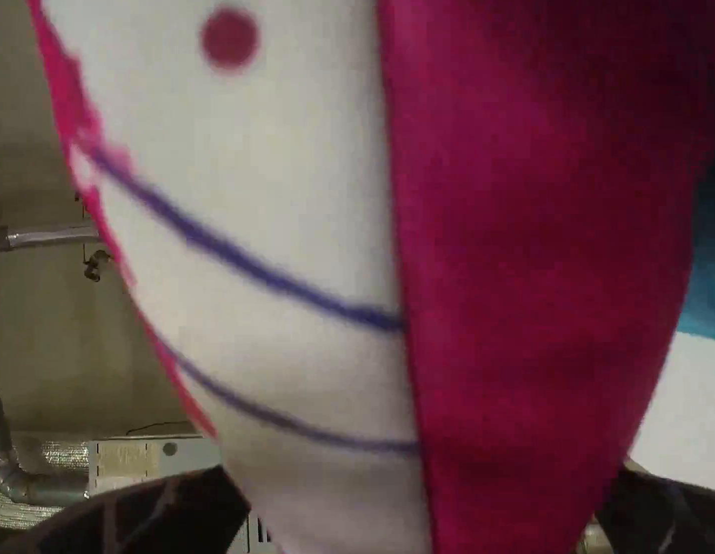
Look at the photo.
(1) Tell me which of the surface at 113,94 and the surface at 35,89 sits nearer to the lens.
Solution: surface at 113,94
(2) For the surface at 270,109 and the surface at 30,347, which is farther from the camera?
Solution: surface at 30,347
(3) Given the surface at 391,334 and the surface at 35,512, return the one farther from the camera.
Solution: surface at 35,512
